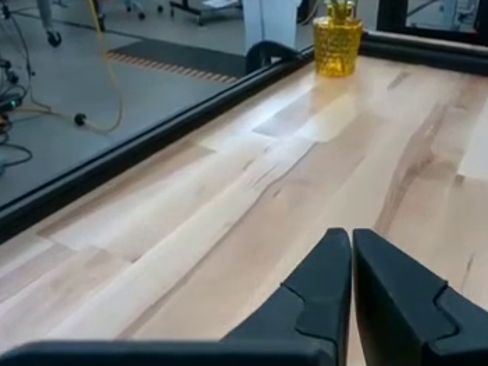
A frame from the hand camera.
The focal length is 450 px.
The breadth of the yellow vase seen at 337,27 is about 6.6 cm.
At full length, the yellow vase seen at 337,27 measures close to 10.2 cm.
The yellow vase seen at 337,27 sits 63.5 cm from the camera.
